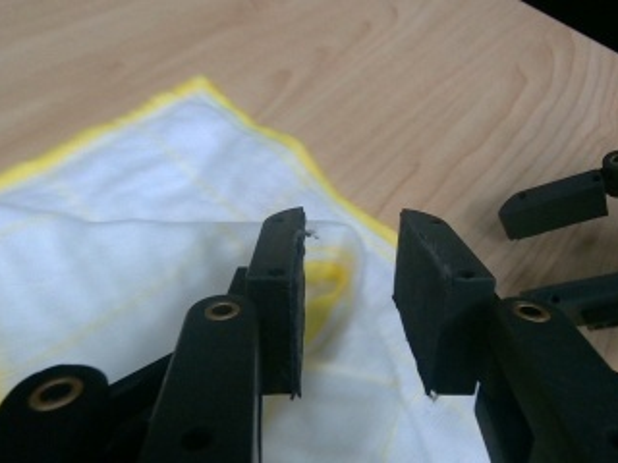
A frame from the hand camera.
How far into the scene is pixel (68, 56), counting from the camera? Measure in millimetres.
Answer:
~225 mm
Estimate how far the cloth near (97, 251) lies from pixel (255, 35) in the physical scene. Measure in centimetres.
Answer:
~17.3 cm
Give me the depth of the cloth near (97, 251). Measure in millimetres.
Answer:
~153 mm
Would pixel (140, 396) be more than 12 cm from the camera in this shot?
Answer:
no
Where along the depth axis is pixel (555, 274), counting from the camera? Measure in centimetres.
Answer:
~19.5 cm
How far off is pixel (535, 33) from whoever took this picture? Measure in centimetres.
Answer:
~31.5 cm
